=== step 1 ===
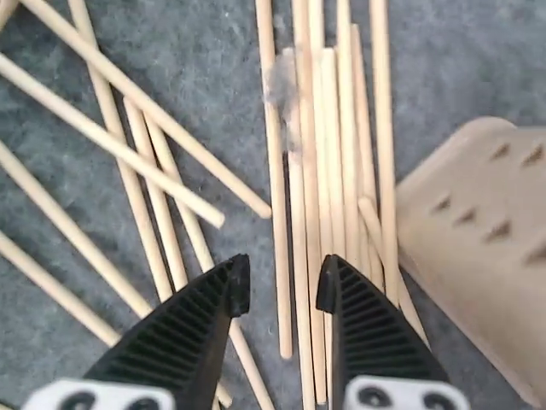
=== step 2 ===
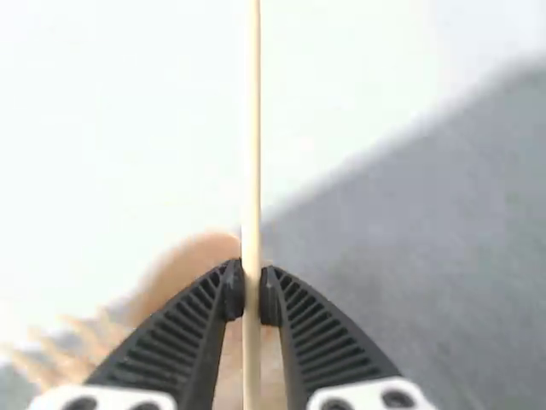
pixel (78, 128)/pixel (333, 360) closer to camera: pixel (333, 360)
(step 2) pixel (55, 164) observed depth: 408 millimetres
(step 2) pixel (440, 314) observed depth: 321 millimetres
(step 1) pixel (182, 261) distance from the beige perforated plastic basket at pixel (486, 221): 116 millimetres
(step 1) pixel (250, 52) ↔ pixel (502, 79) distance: 105 millimetres
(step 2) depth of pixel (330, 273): 396 millimetres
